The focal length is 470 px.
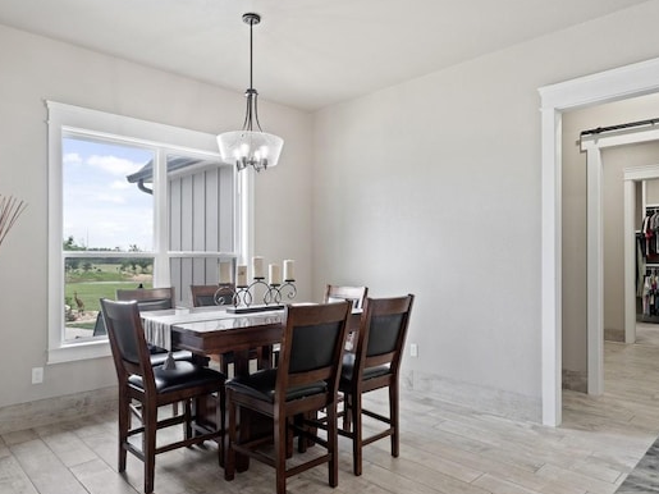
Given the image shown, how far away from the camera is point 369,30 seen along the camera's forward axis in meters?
3.61

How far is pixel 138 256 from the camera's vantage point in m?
4.20

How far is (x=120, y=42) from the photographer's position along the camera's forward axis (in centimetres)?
375

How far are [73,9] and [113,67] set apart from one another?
80 centimetres

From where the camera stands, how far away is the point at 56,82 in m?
3.70

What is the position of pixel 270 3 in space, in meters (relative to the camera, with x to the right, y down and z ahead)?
(-0.40, -1.64, 3.18)

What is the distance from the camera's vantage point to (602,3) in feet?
10.7

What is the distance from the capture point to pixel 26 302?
11.5 ft

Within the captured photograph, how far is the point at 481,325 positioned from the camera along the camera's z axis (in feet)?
13.4

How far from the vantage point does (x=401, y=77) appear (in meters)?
4.59

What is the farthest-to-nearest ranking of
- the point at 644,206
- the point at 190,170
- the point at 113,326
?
the point at 644,206
the point at 190,170
the point at 113,326

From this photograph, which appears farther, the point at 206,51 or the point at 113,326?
the point at 206,51

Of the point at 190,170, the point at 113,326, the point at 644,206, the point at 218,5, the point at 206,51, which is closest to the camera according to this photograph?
the point at 113,326

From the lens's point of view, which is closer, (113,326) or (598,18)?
(113,326)

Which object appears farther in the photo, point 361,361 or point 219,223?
point 219,223

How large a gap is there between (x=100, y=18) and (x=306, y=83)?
6.45 ft

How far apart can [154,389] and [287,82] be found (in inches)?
129

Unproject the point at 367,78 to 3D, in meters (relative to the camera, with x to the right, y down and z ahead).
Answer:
(0.37, -1.63, 4.61)

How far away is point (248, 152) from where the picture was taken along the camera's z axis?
324cm

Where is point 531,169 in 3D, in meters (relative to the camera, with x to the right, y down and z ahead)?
(1.61, -0.62, 3.81)

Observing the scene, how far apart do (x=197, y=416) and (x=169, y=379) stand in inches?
25.8

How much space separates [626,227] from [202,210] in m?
5.73

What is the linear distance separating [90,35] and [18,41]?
1.68ft
